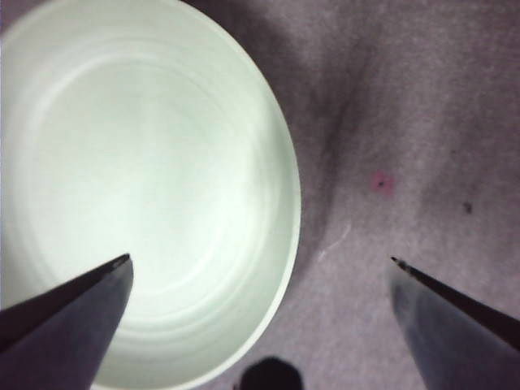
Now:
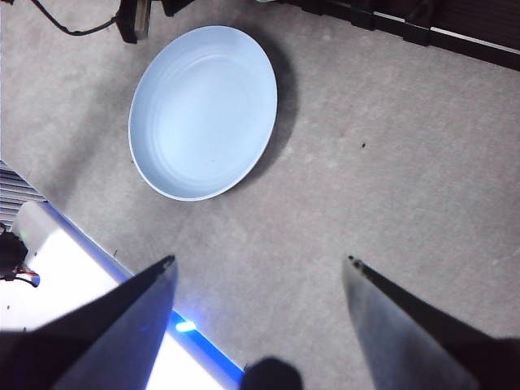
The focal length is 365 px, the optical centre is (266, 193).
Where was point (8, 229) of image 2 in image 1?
out of view
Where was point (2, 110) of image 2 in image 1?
out of view
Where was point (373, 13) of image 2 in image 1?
out of view
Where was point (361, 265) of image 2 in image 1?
on the gripper
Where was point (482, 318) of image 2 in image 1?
[329, 343]
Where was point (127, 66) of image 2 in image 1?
out of view
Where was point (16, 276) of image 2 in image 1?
out of view
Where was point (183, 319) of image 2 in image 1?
out of view
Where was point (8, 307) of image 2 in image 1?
out of view
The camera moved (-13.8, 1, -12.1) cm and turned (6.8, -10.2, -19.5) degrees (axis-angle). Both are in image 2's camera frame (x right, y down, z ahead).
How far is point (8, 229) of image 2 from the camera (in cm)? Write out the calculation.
Match in image 1: out of view, so can't triangulate
Depth by eye ~ 57.3 cm
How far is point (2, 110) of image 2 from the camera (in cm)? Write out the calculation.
Match in image 1: out of view, so can't triangulate
Depth by eye ~ 61.8 cm
